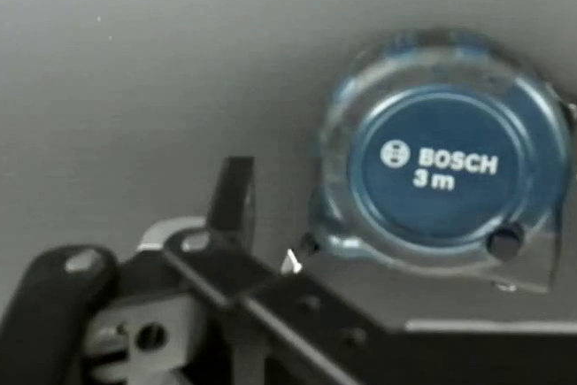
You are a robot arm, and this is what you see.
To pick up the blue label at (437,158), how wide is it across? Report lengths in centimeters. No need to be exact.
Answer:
About 4 cm
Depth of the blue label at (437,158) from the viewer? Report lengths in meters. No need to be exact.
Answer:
About 0.15 m
